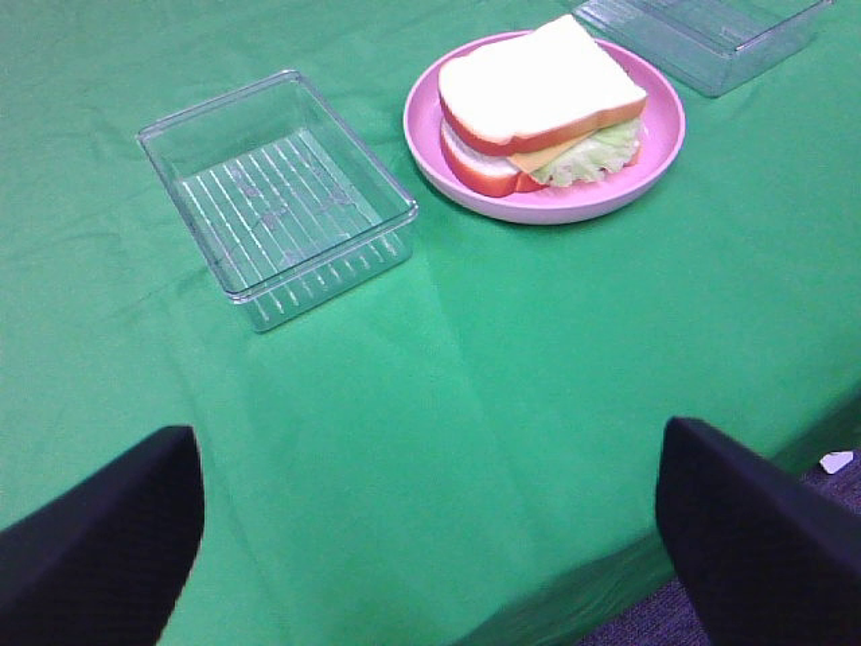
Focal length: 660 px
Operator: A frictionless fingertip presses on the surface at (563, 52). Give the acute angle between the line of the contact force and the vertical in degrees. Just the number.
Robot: 2
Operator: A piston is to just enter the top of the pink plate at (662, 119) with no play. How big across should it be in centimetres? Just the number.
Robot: 20.0
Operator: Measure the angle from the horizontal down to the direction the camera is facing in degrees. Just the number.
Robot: 55
